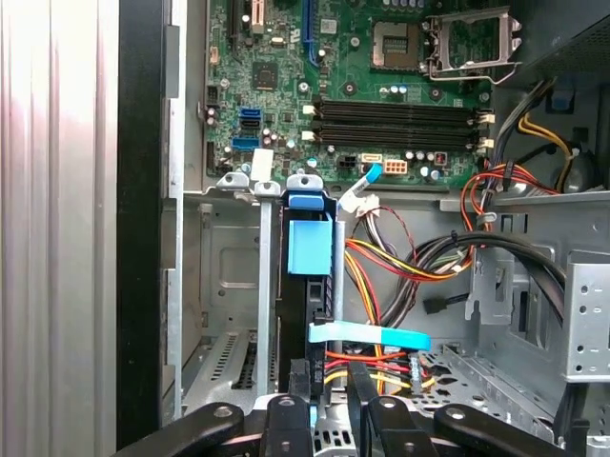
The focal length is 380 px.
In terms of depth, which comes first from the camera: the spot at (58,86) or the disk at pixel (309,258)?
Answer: The disk at pixel (309,258).
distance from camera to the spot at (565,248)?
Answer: Roughly 23.6 cm.
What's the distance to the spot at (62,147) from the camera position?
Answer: Roughly 32.7 cm.
